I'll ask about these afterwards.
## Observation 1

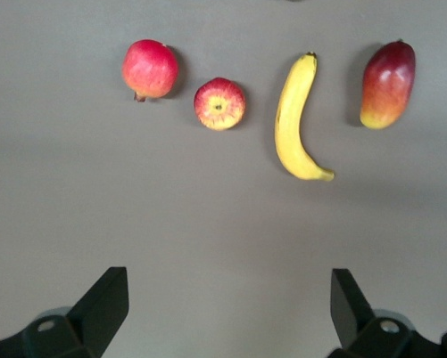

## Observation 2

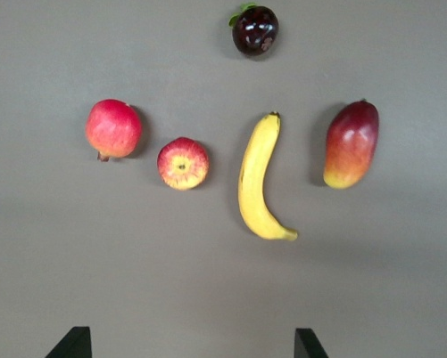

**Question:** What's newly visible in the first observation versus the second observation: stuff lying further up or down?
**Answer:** Down.

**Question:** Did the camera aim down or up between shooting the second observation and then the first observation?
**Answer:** Down.

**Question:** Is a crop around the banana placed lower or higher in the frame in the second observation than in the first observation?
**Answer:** Lower.

